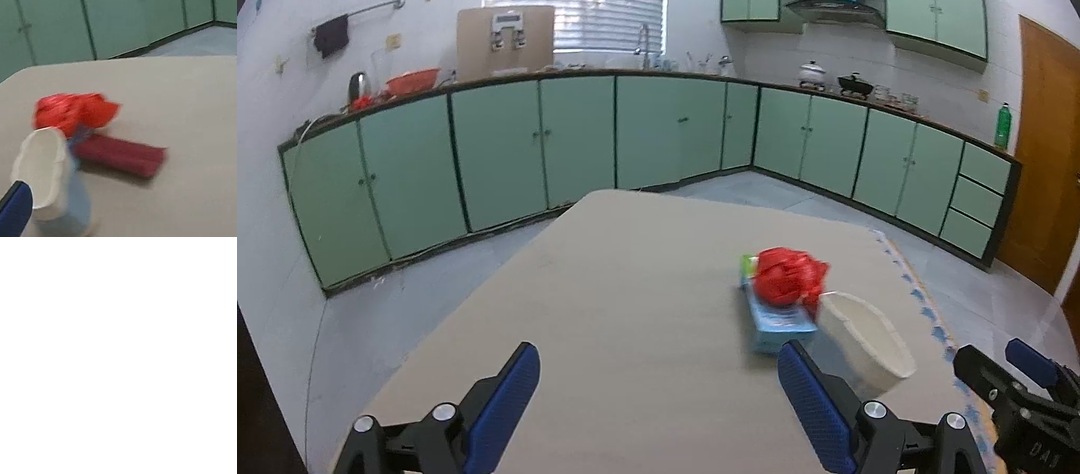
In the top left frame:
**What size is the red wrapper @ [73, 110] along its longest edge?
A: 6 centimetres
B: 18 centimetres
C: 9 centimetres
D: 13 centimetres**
C: 9 centimetres

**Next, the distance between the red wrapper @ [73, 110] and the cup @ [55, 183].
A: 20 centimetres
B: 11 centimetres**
B: 11 centimetres

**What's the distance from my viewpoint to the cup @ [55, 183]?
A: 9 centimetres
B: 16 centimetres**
B: 16 centimetres

